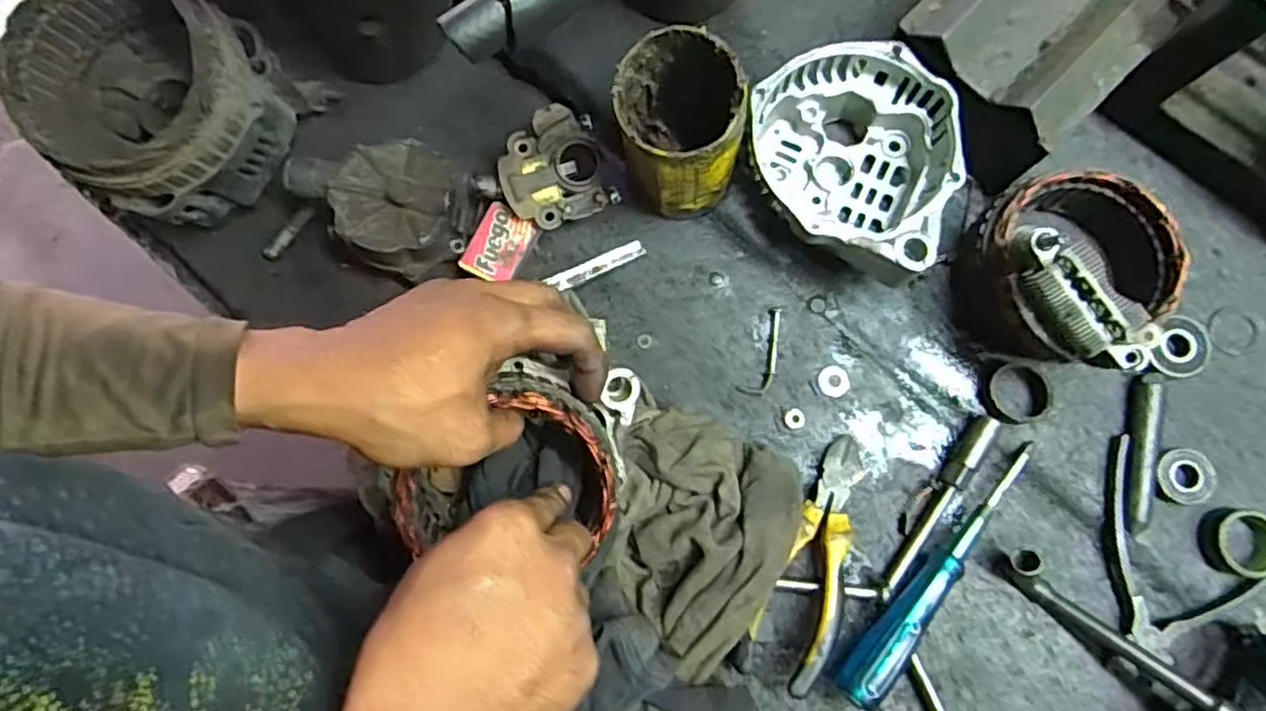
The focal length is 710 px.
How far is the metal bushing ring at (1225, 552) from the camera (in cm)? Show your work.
Endpoints: (1241, 509), (1242, 578)
True size: about 4.2 cm
Apparent size = sqrt((1242 - 1241)^2 + (578 - 509)^2) = 69 px
Distance = focal length * true size / apparent size = 710 * 4.2 / 69 = 43.2 cm
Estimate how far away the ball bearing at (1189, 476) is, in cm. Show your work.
Endpoints: (1155, 476), (1216, 476)
True size: about 3.9 cm
Apparent size = 1216 - 1155 = 61 px
Distance = focal length * true size / apparent size = 710 * 3.9 / 61 = 45.4 cm
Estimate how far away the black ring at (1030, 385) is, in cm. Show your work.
Endpoints: (980, 393), (1052, 393)
True size: about 4.7 cm
Apparent size = 1052 - 980 = 72 px
Distance = focal length * true size / apparent size = 710 * 4.7 / 72 = 46.3 cm
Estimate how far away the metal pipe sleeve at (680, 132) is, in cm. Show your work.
Endpoints: (678, 24), (678, 216)
True size: about 12.1 cm
Apparent size = 216 - 24 = 192 px
Distance = focal length * true size / apparent size = 710 * 12.1 / 192 = 44.7 cm
